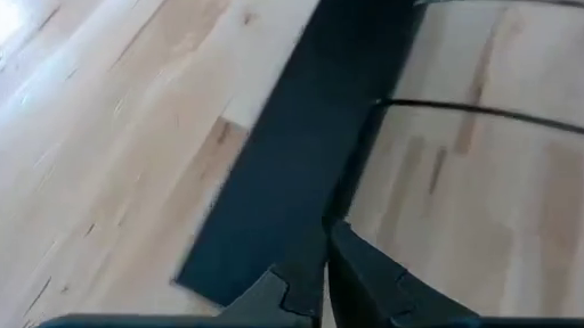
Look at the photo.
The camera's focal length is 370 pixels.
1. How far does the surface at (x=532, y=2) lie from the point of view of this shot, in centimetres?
It's 36.4cm away.
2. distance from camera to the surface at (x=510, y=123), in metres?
Depth: 0.294m.
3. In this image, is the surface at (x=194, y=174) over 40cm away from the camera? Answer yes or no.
no
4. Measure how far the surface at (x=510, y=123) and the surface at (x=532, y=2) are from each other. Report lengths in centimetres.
Straight line: 15.6cm.
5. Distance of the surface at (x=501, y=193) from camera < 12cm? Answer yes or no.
no
